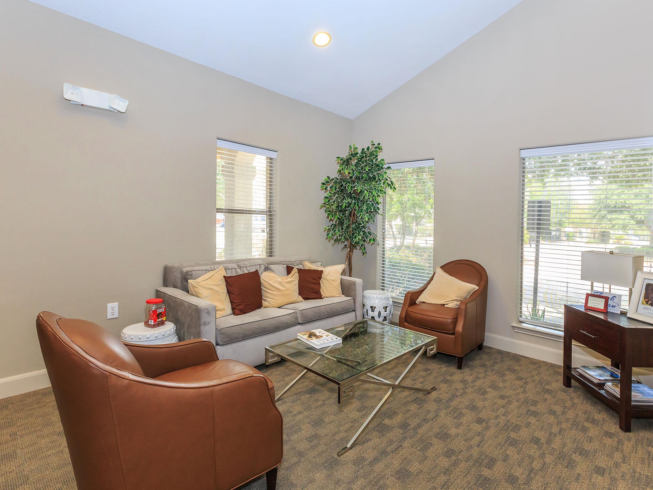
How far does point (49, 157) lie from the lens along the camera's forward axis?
2.67 meters

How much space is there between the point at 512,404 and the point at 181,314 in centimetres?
268

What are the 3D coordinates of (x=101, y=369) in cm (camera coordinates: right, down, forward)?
(-76, 42, 116)

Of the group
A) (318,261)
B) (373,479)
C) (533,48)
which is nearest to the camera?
(373,479)

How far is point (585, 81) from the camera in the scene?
3301 millimetres

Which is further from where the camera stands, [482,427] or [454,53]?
[454,53]

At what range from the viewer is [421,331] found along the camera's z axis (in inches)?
137

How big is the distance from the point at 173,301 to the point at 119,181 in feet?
3.82

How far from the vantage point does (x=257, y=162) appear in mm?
4156

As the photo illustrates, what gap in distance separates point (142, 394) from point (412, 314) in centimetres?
280

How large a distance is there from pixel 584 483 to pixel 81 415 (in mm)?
2354

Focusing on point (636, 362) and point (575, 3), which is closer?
point (636, 362)

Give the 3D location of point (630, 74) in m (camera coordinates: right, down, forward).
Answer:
(2.64, -1.48, 3.09)

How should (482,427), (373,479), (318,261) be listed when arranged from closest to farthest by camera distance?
(373,479), (482,427), (318,261)

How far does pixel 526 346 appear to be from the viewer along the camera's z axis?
12.0 ft

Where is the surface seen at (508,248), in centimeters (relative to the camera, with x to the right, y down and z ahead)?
(195, 4, 379)

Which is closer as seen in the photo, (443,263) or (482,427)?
(482,427)

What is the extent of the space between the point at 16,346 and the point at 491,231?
4464 millimetres

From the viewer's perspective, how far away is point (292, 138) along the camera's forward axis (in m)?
4.43

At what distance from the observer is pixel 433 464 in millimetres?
1946

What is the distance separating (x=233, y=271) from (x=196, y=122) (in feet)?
5.12

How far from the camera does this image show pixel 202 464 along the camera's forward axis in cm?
138

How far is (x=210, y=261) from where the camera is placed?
3.62 meters
